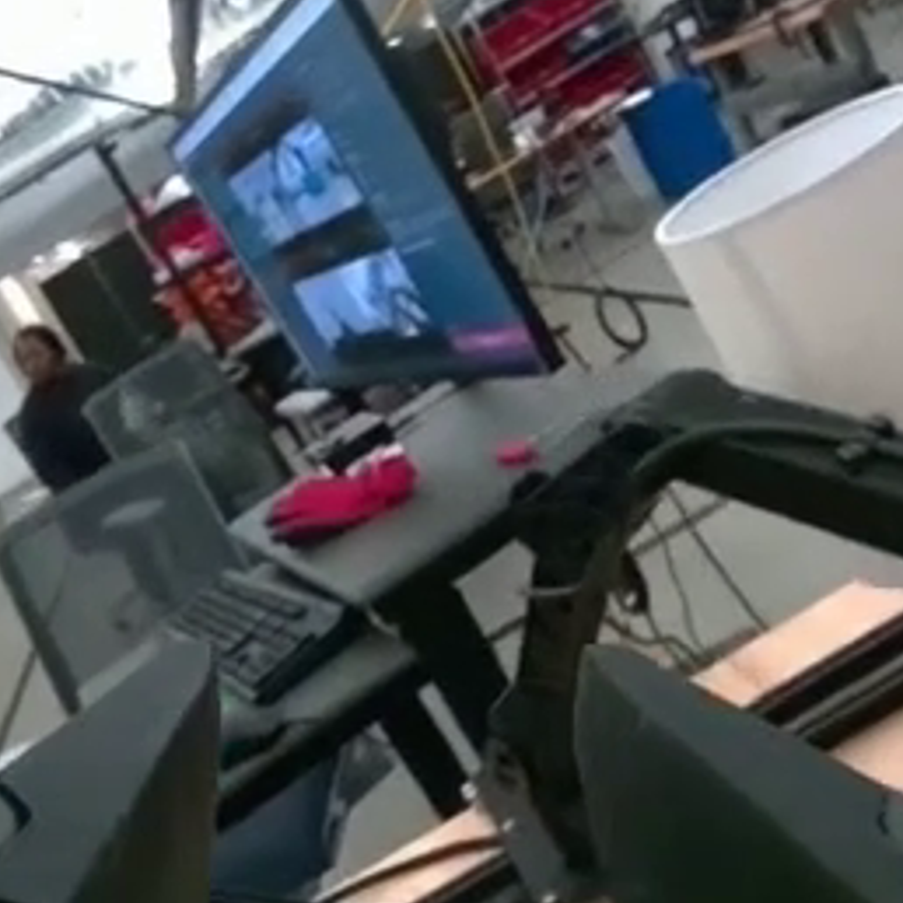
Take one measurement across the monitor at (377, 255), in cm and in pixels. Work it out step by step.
Physical span ≈ 41.1 cm
Endpoints: (250, 51), (453, 378)
Span in the image = √((453 - 250)² + (378 - 51)²) = 385 px
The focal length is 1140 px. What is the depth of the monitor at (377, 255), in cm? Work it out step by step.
Distance = focal length · physical span / span in the image = 1140 · 41.1 / 385 = 121.7 cm
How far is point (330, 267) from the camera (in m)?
1.377
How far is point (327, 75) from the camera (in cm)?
108.3
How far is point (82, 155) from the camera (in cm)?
540.2
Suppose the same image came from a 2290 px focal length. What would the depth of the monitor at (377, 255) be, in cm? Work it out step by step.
Distance = focal length · physical span / span in the image = 2290 · 41.1 / 385 = 244.5 cm
